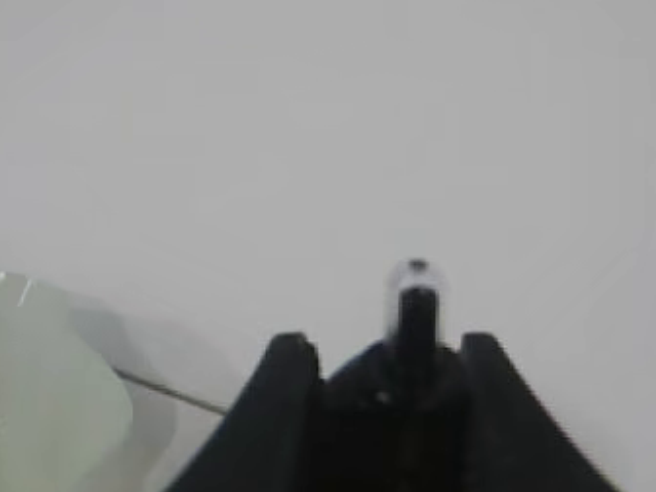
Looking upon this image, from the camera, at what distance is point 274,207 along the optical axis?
48.3 cm

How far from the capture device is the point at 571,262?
1.379 ft

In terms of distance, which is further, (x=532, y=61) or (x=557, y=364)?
(x=532, y=61)

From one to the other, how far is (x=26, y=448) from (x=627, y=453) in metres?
0.225

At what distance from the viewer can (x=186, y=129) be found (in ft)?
1.789

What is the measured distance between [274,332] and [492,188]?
13.0 cm

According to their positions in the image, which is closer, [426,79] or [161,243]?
[161,243]

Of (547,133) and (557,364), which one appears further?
(547,133)

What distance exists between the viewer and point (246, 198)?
492 millimetres

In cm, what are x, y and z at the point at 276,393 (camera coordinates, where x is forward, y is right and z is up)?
(10.1, -0.5, -1.5)

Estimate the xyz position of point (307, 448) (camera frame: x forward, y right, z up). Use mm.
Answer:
(94, -2, -19)

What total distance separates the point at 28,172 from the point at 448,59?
0.246 metres

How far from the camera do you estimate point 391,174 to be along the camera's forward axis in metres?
0.486

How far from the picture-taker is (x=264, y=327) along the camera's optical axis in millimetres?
425

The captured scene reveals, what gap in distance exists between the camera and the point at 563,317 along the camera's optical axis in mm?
399

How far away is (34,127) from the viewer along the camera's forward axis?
572 mm

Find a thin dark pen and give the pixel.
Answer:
(416,299)

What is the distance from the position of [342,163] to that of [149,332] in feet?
0.441
